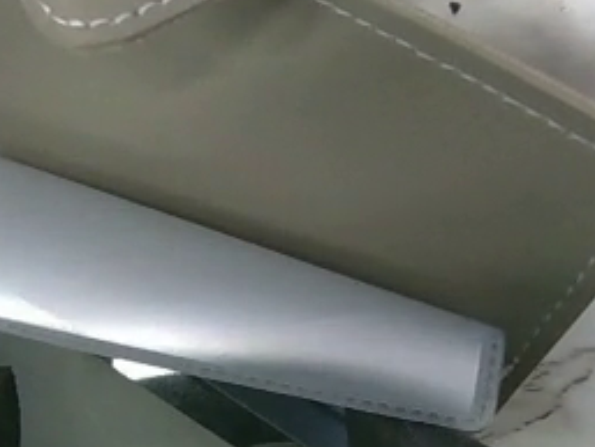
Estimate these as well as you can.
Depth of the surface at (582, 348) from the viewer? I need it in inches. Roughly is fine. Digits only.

6

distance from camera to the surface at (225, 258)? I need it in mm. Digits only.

123

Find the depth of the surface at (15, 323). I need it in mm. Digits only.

118

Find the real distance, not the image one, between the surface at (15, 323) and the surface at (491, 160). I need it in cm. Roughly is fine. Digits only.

7

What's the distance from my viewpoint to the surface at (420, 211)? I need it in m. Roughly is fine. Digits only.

0.12

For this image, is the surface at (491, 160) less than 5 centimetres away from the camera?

Nope.

